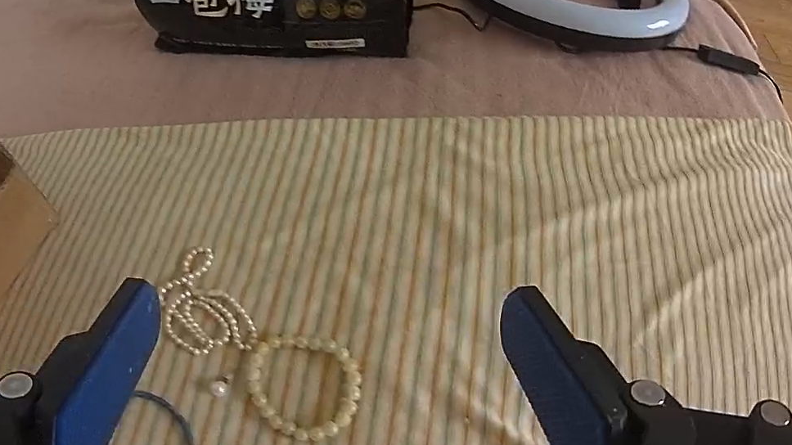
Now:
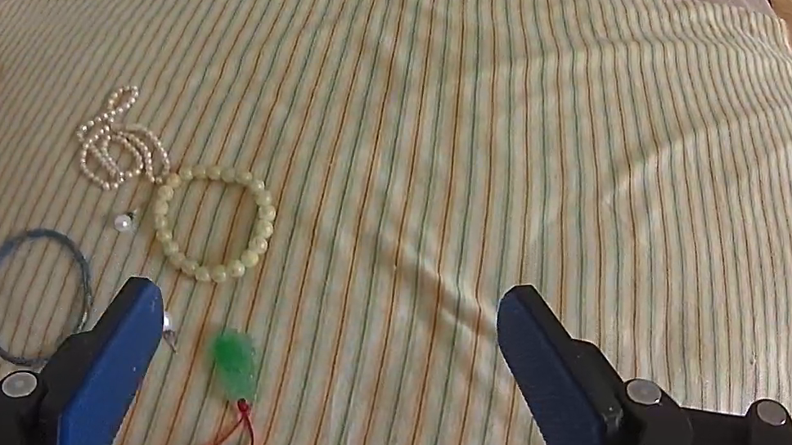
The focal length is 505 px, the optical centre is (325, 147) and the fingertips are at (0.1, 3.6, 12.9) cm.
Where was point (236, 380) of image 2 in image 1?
out of view
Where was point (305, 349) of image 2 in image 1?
out of view
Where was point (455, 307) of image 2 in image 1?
out of view
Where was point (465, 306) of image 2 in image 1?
out of view
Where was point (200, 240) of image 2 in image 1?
[294, 404]
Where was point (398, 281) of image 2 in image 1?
[469, 430]
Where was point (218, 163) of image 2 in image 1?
[302, 331]
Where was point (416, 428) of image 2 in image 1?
out of view
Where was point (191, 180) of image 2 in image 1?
[278, 348]
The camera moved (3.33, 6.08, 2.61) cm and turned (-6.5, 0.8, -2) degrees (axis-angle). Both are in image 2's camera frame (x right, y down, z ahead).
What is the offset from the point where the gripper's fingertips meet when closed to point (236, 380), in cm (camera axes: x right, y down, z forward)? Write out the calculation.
Same point in image 1: out of view, so can't triangulate
Depth by eye: about 18.1 cm
Right of the camera: about -3.5 cm
Down from the camera: about 9.2 cm
From the fingertips = (right, down, depth) - fingertips = (-3.5, 9.2, 18.1) - (0.1, 3.6, 12.9) = (-3.6, 5.6, 5.2) cm
Between the fingers? no
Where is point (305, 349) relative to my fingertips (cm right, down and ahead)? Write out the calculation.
Same point in image 1: out of view, so can't triangulate
Depth by eye: about 19.0 cm
Right of the camera: about -0.8 cm
Down from the camera: about 8.1 cm
From the fingertips = (right, down, depth) - fingertips = (-0.8, 8.1, 19.0) - (0.1, 3.6, 12.9) = (-0.9, 4.5, 6.1) cm
Between the fingers? no
